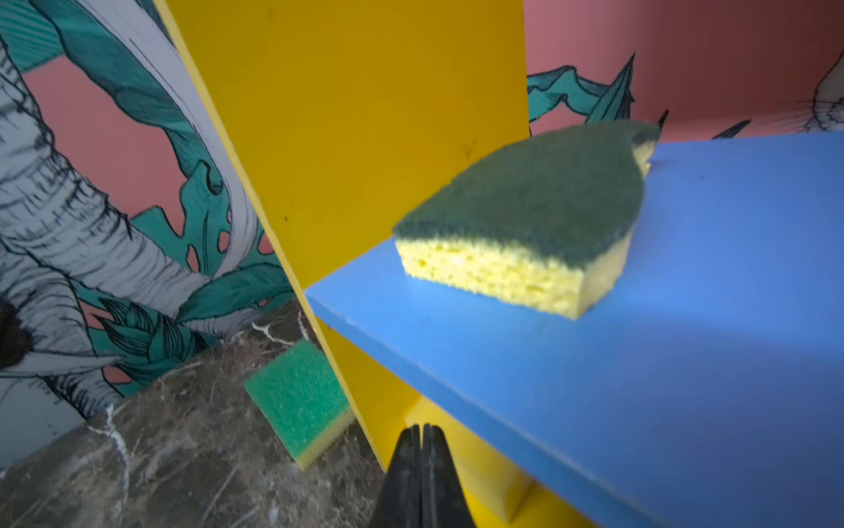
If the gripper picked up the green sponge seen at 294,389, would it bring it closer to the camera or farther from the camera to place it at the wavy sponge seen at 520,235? Closer.
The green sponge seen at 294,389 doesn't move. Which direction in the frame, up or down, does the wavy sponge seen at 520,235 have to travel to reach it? Down.
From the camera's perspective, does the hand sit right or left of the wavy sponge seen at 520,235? Left.
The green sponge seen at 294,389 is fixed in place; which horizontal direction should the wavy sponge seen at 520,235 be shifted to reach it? Left.
